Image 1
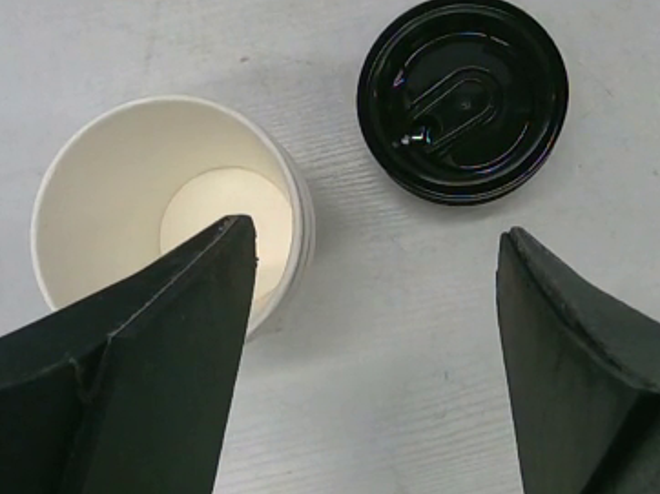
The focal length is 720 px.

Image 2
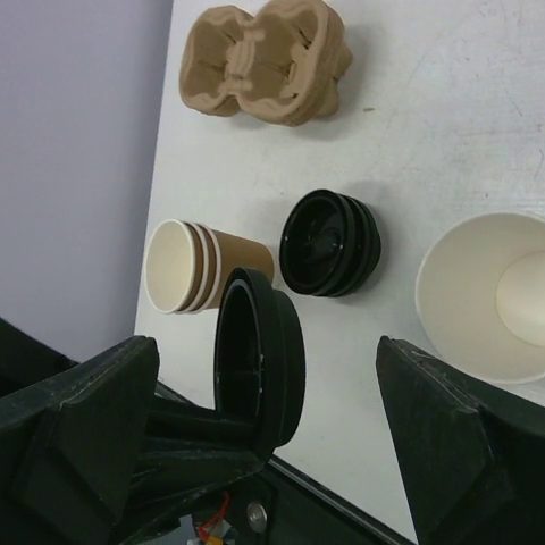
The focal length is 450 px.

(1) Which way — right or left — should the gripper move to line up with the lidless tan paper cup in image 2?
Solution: right
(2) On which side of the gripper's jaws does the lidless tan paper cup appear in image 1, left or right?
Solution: left
